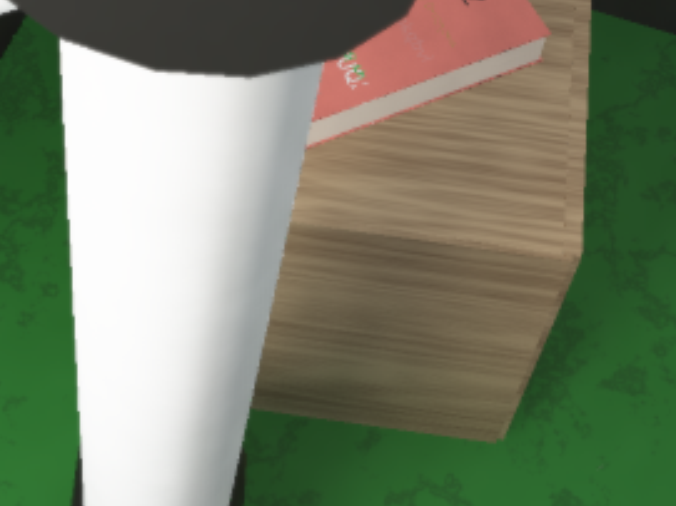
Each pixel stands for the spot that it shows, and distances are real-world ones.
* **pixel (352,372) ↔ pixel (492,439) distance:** 138 mm
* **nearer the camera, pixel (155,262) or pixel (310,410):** pixel (155,262)
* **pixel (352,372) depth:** 951 mm
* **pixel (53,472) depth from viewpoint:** 999 mm
